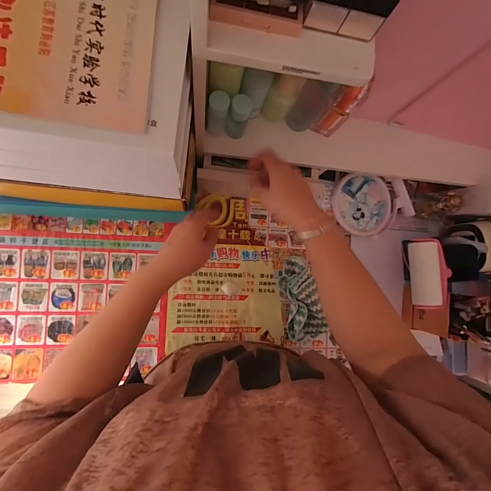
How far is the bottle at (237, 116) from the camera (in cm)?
40.6
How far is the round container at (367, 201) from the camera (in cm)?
53.8
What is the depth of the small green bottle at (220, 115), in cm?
39.8
